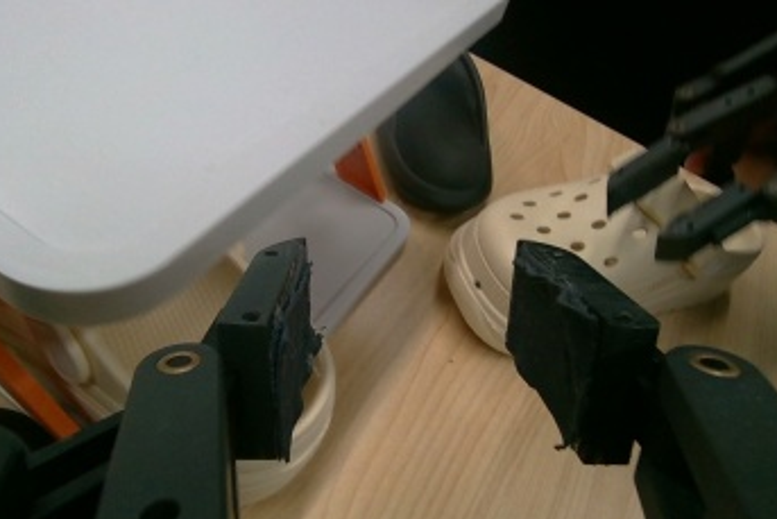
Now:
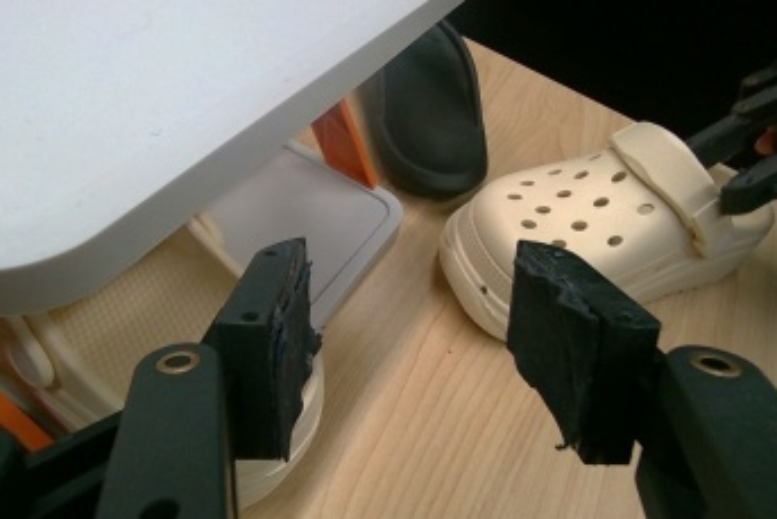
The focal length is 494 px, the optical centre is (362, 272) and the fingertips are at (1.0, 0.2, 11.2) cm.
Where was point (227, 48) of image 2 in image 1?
[267, 88]
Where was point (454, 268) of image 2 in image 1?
[457, 281]
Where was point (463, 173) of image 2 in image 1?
[468, 190]
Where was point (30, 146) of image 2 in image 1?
[105, 179]
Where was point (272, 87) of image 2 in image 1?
[308, 129]
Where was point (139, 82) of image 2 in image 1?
[192, 119]
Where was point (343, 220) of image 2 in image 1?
[353, 234]
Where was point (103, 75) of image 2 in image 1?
[161, 112]
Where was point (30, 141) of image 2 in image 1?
[104, 175]
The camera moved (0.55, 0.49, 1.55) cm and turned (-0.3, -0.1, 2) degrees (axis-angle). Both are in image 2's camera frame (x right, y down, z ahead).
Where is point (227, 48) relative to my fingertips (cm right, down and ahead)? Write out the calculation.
Same point in image 1: (267, 88)
Lens distortion: small
Corrected for the turn = (267, 88) rotated by (0.3, 0.1, -2) degrees = (261, 89)
Shift in y = 89 − 48 = 41 px
Pixels from centre = 89 − 272 = -183 px
Depth = (focal length × move down − pixels from centre × move ahead) / shift = (494 × 0.49 − (-183) × 1.55) / 41 = (242.06 − (-283.65)) / 41 = 525.71 / 41 = 12.8 cm
Right of the camera = (x − centre x) × depth / focal length = (227 − 362) × 12.8 / 494 = -3.5 cm
Down from the camera = (y − centre y) × depth / focal length = (48 − 272) × 12.8 / 494 = -5.8 cm
From the fingertips = (right, down, depth) − fingertips = (-3.5, -5.8, 12.8) − (1.0, 0.2, 11.2) = (-4.5, -6.0, 1.6) cm
Would the fingertips close on that exact spot? no
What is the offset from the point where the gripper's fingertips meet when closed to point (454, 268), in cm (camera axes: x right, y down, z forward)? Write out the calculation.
Same point in image 1: (457, 281)
Lens distortion: small
Corrected for the turn = (457, 281) rotated by (0.3, 0.1, -2) degrees = (458, 275)
Shift in y = 275 − 268 = 7 px, too small to triangulate
Depth by eye ≈ 28.9 cm
Right of the camera = (x − centre x) × depth / focal length = (454 − 362) × 28.9 / 494 = 5.4 cm
Down from the camera = (y − centre y) × depth / focal length = (268 − 272) × 28.9 / 494 = -0.2 cm
From the fingertips = (right, down, depth) − fingertips = (5.4, -0.2, 28.9) − (1.0, 0.2, 11.2) = (4.4, -0.4, 17.7) cm
Would the fingertips close on that exact spot? no
